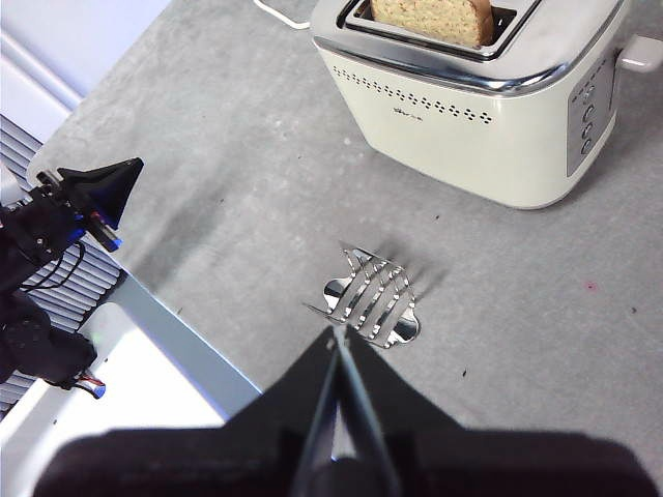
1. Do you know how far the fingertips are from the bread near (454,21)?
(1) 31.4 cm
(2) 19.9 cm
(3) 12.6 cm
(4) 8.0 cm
1
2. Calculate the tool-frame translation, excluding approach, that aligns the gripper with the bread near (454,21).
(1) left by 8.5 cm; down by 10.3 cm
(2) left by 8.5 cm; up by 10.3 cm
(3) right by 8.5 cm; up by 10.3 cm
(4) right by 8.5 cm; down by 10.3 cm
3
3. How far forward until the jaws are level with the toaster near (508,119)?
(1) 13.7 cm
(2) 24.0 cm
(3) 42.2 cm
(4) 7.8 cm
2
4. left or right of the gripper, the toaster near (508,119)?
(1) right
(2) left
1
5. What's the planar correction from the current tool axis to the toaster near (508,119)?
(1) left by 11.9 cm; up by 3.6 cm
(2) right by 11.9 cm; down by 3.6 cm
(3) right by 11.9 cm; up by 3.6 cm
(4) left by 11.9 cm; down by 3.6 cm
3
